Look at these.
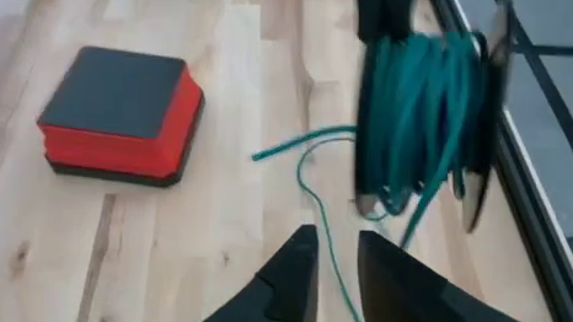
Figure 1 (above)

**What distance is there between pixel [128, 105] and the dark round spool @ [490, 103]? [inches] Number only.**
11.2

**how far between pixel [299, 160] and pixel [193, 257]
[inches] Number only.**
5.1

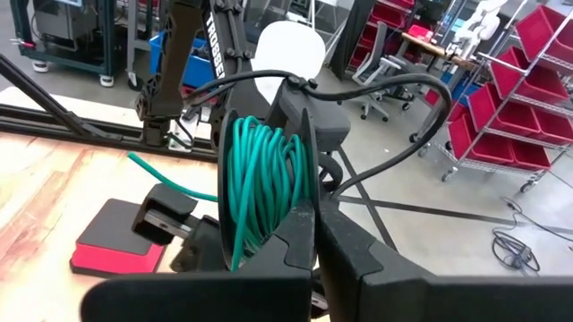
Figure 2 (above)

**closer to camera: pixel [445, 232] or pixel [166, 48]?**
pixel [166, 48]

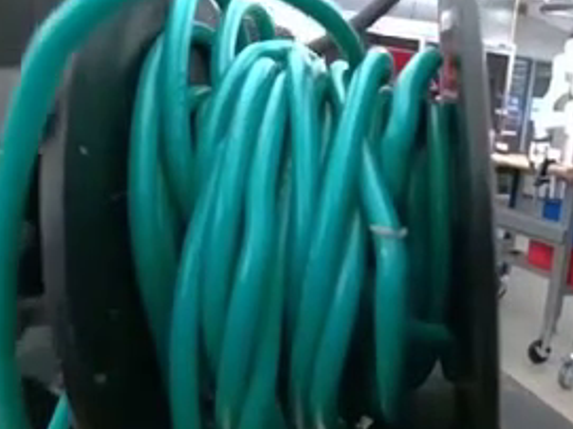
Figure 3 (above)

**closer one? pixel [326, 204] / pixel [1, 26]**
pixel [326, 204]

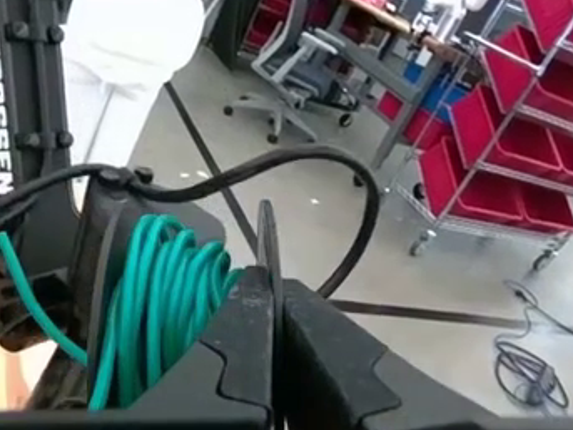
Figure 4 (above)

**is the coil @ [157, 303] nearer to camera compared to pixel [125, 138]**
yes

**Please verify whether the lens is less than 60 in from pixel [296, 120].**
no

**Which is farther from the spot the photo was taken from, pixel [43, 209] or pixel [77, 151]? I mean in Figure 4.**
pixel [77, 151]

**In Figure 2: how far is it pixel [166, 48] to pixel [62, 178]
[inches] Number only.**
12.2

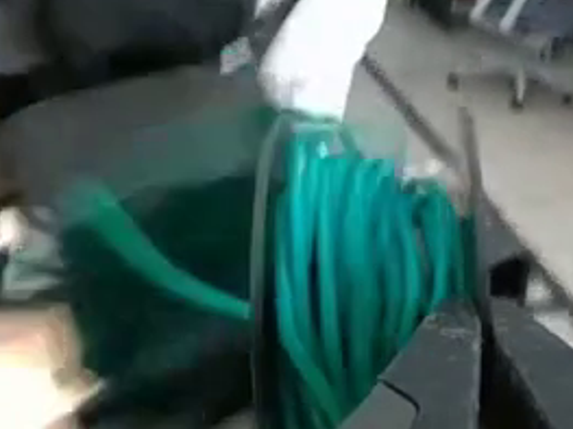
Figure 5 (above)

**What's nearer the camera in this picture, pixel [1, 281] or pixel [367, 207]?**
pixel [367, 207]

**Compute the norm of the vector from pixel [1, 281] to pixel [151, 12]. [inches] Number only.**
20.2

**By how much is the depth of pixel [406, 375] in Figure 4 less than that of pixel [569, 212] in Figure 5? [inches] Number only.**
95.8

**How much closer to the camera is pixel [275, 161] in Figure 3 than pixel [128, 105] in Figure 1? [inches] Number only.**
9.1

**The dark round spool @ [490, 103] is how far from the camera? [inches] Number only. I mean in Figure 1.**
4.2

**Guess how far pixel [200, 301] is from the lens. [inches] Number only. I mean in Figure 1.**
11.5

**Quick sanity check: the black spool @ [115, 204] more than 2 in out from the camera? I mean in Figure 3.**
yes

